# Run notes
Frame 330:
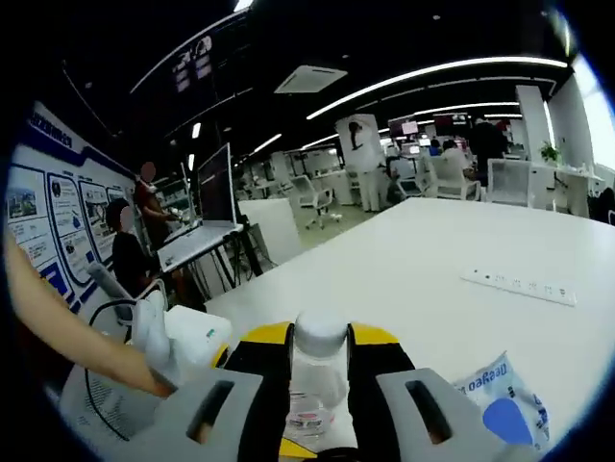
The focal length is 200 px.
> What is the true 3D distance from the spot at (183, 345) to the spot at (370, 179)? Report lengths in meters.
3.49 m
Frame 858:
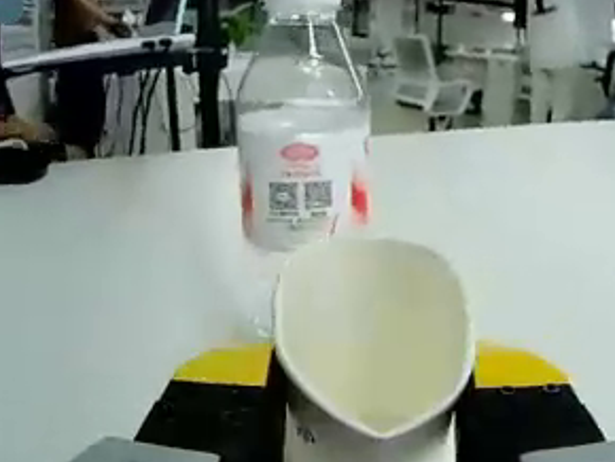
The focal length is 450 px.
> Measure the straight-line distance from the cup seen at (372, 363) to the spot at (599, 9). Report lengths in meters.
5.68 m
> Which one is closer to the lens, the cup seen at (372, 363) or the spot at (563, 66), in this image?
The cup seen at (372, 363)
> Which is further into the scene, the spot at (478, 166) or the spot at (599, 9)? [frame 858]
The spot at (599, 9)
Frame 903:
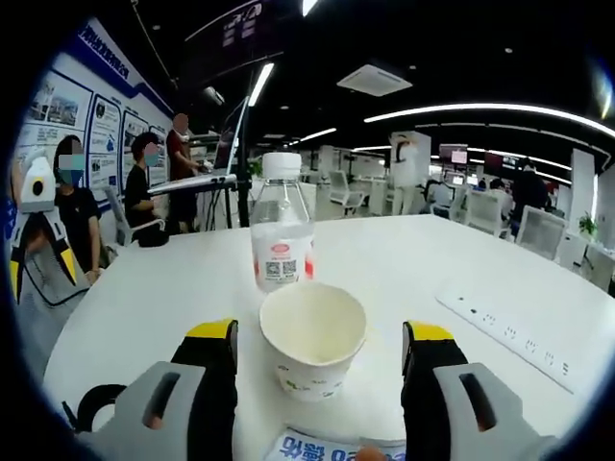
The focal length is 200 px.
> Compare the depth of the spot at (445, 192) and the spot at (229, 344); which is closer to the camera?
The spot at (229, 344)
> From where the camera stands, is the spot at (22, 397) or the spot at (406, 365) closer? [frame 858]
The spot at (406, 365)
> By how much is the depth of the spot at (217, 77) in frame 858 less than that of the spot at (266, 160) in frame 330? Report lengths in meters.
4.34 m
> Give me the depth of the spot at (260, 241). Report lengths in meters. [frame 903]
0.16 m
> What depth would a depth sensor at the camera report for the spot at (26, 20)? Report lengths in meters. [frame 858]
3.24 m
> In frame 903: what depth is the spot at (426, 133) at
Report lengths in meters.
4.59 m
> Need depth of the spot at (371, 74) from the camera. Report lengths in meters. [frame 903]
2.20 m
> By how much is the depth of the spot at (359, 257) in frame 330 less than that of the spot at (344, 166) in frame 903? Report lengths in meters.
4.70 m
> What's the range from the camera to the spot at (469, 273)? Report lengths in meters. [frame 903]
0.32 m
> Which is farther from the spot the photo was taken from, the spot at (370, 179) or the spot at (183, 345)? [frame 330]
The spot at (370, 179)
